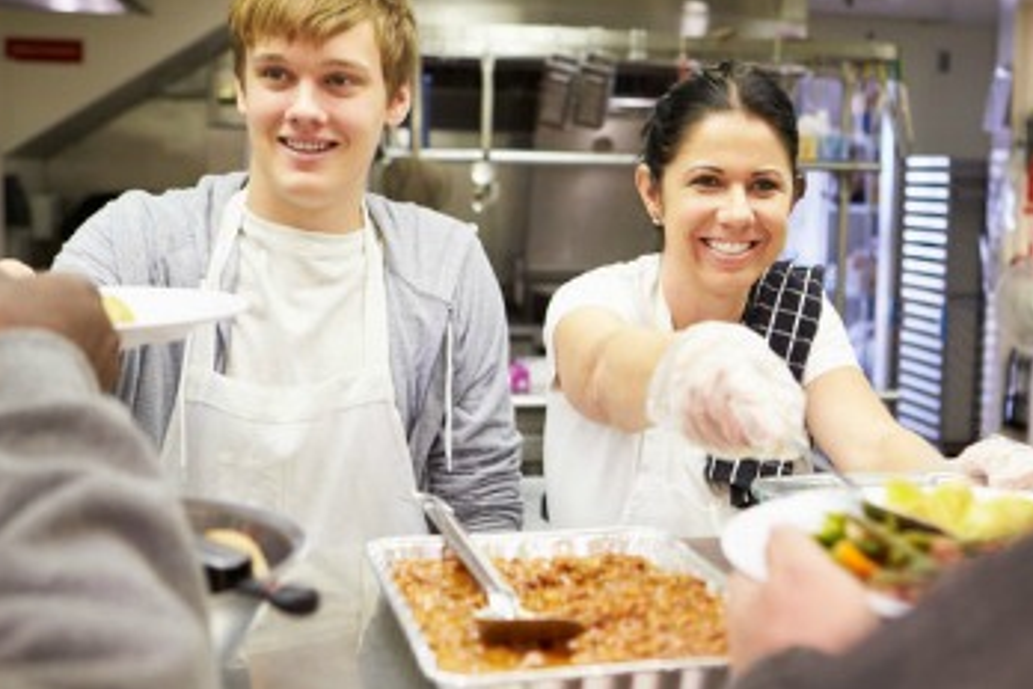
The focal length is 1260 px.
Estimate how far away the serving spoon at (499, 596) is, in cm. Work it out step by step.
Opposite edges: (418, 493), (577, 636)
Real span across the view ≈ 20.0 cm
Span in pixels = √((577 - 418)² + (636 - 493)²) = 214 px
Distance from the camera = focal length × real span / span in pixels = 1260 × 20.0 / 214 = 117.8 cm
